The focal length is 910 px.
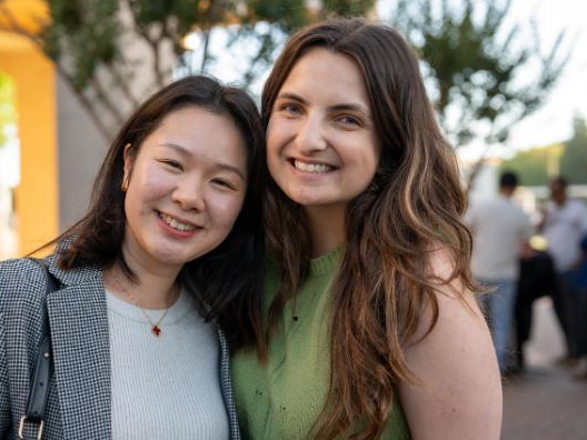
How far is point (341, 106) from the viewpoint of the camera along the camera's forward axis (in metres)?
2.20

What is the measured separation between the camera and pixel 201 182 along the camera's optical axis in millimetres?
2285

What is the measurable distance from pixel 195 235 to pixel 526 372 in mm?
9568

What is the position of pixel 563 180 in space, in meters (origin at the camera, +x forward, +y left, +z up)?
(11.02, -3.21, 0.47)

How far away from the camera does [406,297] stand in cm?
207

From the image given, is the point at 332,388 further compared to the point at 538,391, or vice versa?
the point at 538,391

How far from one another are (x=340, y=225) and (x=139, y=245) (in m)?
0.53

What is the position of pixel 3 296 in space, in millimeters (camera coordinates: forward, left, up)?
(2017, 650, -171)

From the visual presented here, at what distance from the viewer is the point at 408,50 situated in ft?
7.51

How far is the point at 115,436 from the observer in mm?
2107

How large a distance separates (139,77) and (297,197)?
717 cm

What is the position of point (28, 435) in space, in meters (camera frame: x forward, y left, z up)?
(1.95, 0.57, -0.47)

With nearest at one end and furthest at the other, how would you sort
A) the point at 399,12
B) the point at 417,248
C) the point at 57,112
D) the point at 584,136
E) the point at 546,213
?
the point at 417,248, the point at 399,12, the point at 57,112, the point at 546,213, the point at 584,136

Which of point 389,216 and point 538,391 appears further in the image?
point 538,391

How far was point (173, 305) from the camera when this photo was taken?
8.06 ft

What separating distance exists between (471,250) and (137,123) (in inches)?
36.9

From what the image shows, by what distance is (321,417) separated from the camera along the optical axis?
2.15 meters

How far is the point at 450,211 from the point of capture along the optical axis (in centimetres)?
230

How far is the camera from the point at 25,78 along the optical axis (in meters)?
18.8

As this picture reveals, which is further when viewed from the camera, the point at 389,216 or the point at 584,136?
the point at 584,136

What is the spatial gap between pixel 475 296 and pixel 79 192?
7.46 meters

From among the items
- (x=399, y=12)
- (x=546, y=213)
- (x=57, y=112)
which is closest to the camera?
(x=399, y=12)

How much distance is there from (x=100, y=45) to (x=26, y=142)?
13.2 metres
